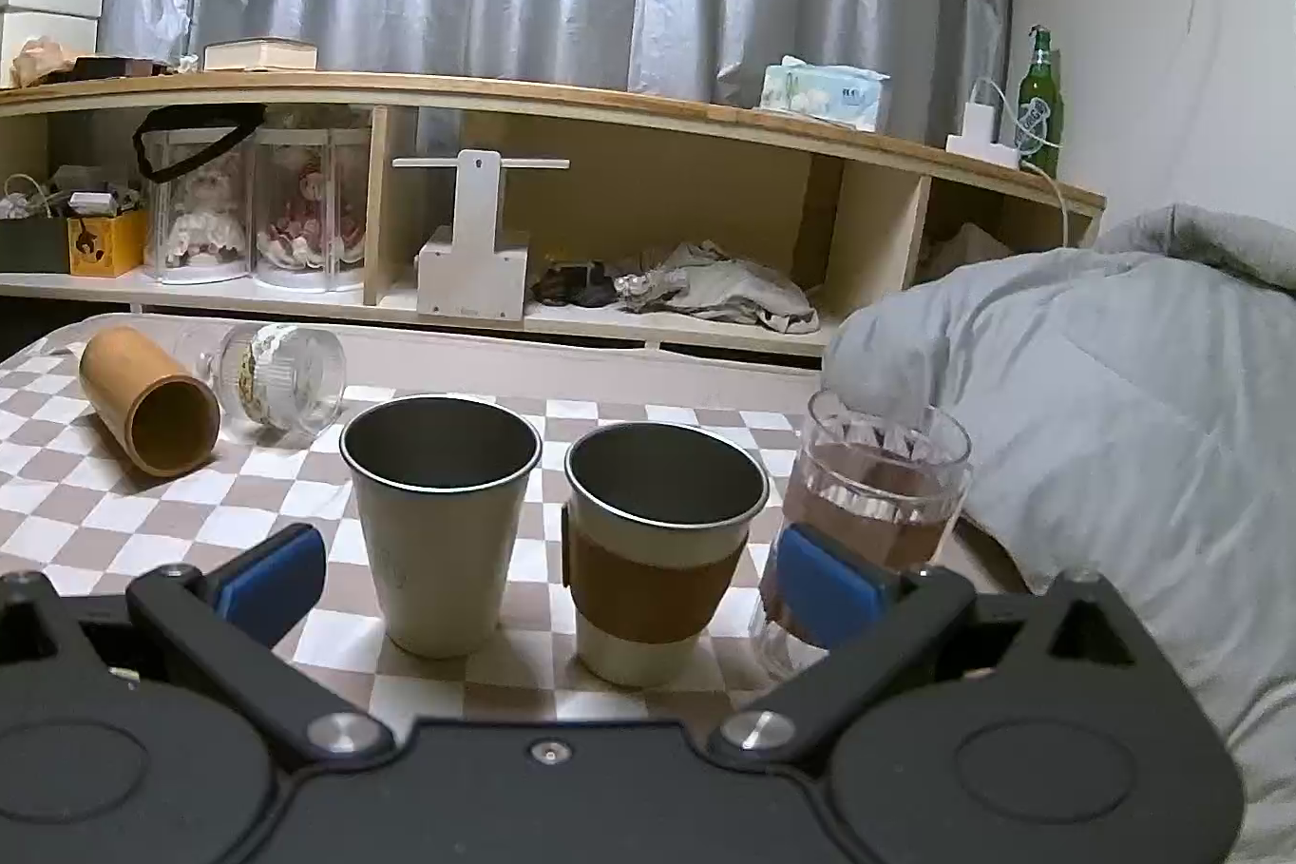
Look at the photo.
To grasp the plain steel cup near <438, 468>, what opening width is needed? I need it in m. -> 0.066 m
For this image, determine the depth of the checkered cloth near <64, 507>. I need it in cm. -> 35.1 cm
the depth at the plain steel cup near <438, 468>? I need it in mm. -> 322 mm
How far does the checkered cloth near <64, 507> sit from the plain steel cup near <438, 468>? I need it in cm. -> 25.4 cm
